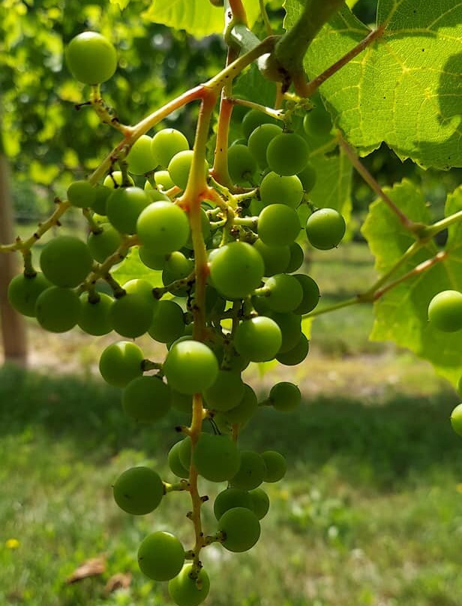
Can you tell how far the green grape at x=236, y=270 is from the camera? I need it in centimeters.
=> Around 24.4 centimeters.
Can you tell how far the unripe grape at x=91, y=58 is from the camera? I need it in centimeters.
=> Around 25.8 centimeters.
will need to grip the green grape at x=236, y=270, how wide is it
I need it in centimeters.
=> Around 1.3 centimeters.
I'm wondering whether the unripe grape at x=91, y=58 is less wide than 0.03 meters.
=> Yes.
